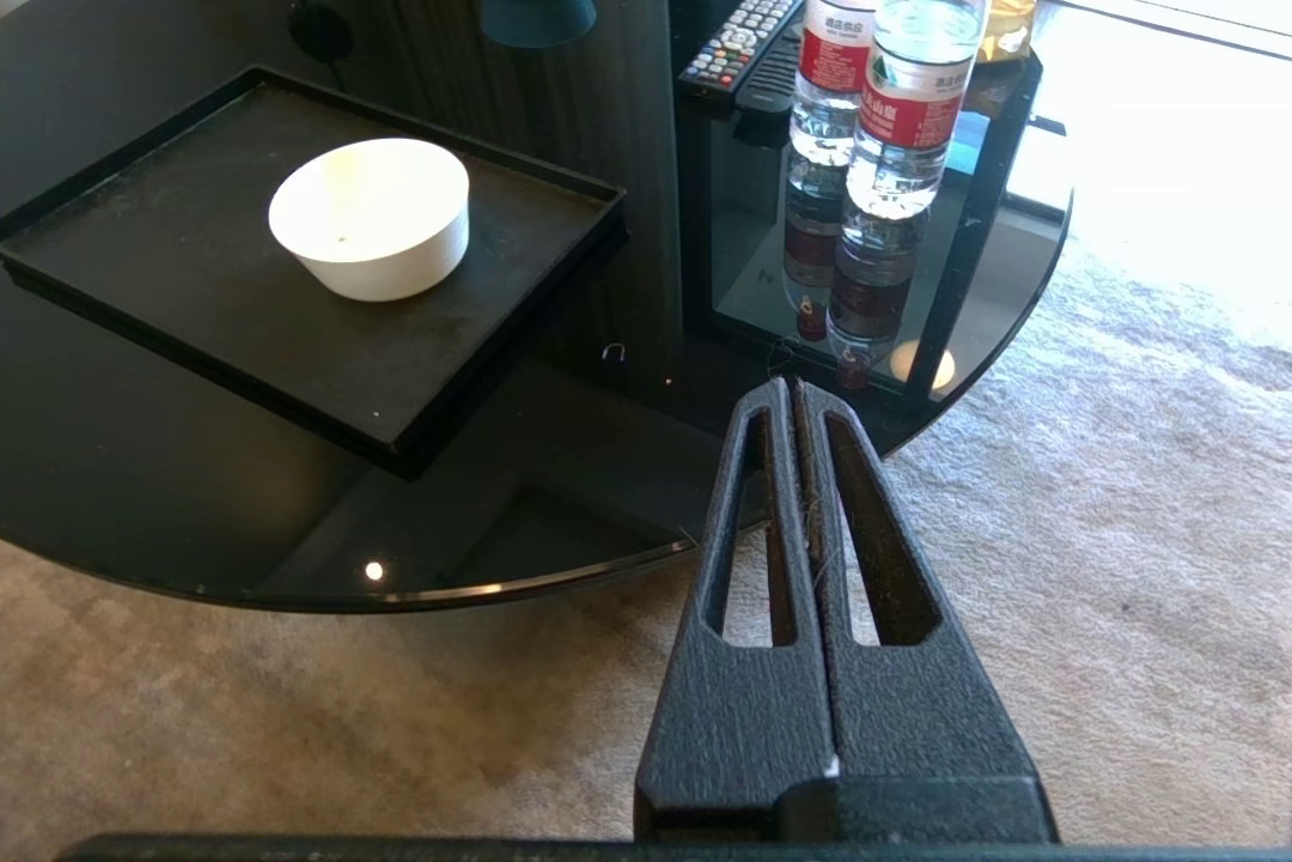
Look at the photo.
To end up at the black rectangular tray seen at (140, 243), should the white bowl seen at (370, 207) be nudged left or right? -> left
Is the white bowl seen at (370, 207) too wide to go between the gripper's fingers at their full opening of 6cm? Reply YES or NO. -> YES
